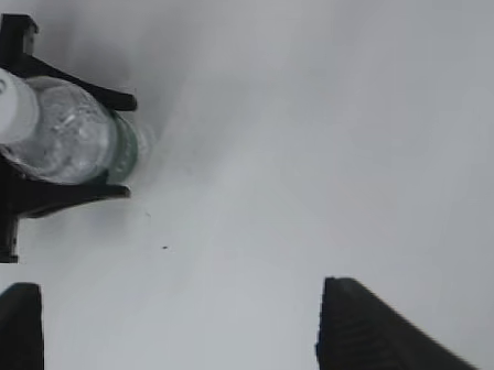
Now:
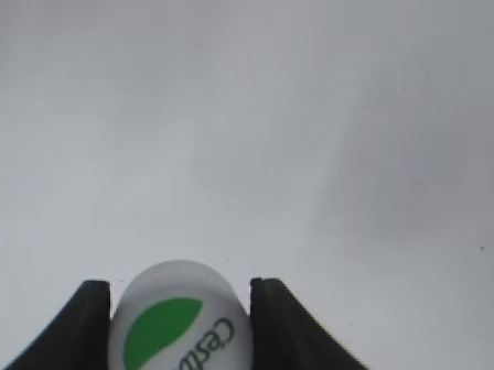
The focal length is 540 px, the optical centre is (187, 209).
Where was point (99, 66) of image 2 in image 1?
[294, 157]
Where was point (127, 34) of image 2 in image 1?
[311, 145]
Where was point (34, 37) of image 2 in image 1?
[265, 138]
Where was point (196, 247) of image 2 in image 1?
[325, 249]
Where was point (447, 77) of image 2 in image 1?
[455, 192]
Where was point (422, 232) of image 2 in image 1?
[436, 260]
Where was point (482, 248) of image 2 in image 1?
[462, 271]
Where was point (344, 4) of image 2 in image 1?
[414, 152]
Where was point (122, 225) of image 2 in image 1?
[289, 232]
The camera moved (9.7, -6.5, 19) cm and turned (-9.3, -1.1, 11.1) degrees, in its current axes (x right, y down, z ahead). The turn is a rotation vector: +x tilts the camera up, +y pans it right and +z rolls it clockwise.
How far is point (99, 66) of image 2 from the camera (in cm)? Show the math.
Match in image 1: (294, 157)
Lens distortion: small
Corrected for the turn = (294, 157) rotated by (9.3, 1.1, -11.1) degrees = (287, 45)
Parallax in x = 287 − 99 = 188 px
Pixels from centre = 287 − 187 = 100 px
Depth = (focal length × move right − pixels from centre × move ahead) ÷ parallax = (540 × 9.7 − 100 × 19) ÷ 188 = (5238 − 1900) ÷ 188 = 3338 ÷ 188 = 17.8 cm
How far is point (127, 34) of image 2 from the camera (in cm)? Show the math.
Match in image 1: (311, 145)
Lens distortion: small
Corrected for the turn = (311, 145) rotated by (9.3, 1.1, -11.1) degrees = (303, 29)
Parallax in x = 303 − 127 = 176 px
Pixels from centre = 303 − 187 = 116 px
Depth = (focal length × move right − pixels from centre × move ahead) ÷ parallax = (540 × 9.7 − 116 × 19) ÷ 176 = (5238 − 2204) ÷ 176 = 3034 ÷ 176 = 17.2 cm
